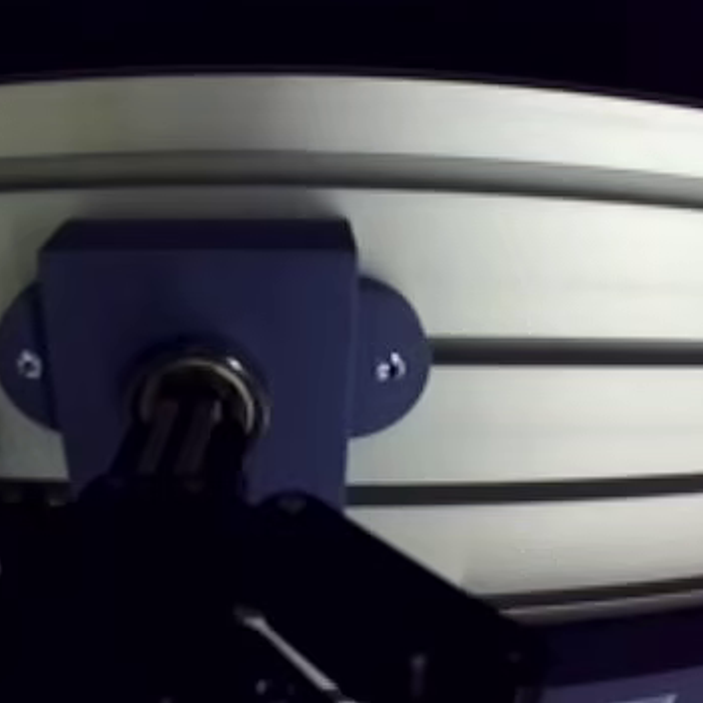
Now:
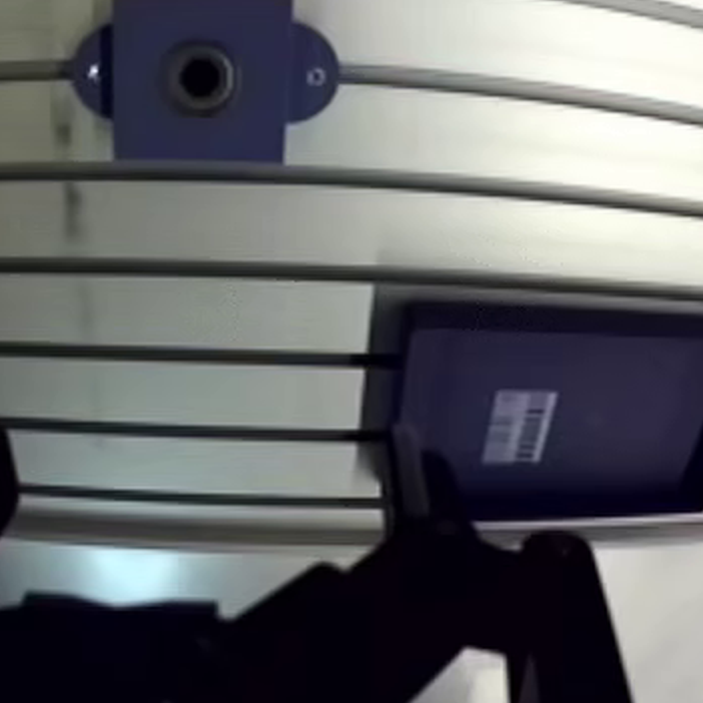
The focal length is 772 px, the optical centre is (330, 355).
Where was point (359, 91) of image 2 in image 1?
[447, 375]
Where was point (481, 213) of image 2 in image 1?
[609, 518]
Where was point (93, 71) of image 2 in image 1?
[24, 359]
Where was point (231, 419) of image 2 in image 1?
out of view
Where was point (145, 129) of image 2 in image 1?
[111, 463]
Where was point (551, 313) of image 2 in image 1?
[683, 620]
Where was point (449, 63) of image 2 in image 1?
[585, 324]
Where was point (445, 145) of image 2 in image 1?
[570, 440]
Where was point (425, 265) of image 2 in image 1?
[527, 586]
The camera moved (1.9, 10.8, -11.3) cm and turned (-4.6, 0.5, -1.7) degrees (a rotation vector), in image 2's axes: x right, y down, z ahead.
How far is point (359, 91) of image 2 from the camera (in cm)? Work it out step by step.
Same point in image 1: (447, 375)
Lens distortion: too large to triangulate
Estimated depth ≈ 33.3 cm
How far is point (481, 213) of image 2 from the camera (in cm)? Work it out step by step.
Same point in image 1: (609, 518)
Lens distortion: too large to triangulate
Estimated depth ≈ 36.7 cm
